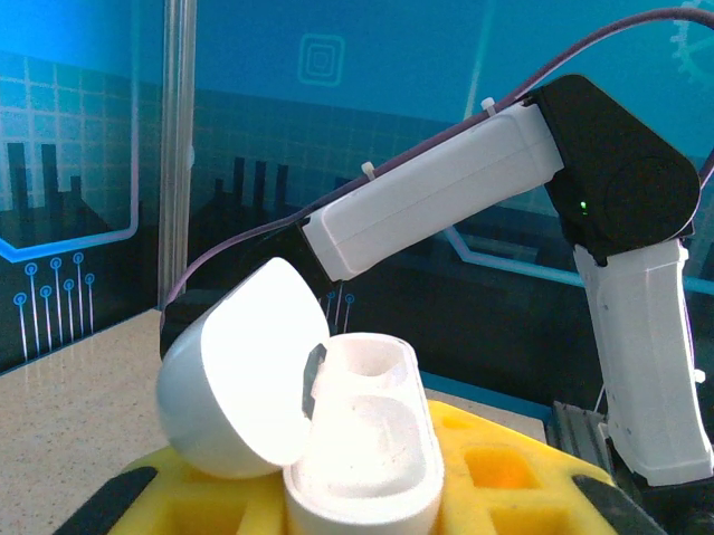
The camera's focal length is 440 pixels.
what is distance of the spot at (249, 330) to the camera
Maybe 2.6 in.
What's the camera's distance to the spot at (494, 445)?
Maybe 2.7 in.
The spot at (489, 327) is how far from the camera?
The camera is 27.7 in from the spot at (489, 327).
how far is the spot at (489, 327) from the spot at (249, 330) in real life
About 26.9 in, straight-line.
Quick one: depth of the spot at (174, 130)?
About 30.1 in from the camera.
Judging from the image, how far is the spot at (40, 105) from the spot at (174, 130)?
Around 8.8 in.
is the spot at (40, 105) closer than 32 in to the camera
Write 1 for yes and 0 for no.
1
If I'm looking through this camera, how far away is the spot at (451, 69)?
25.2 in from the camera.
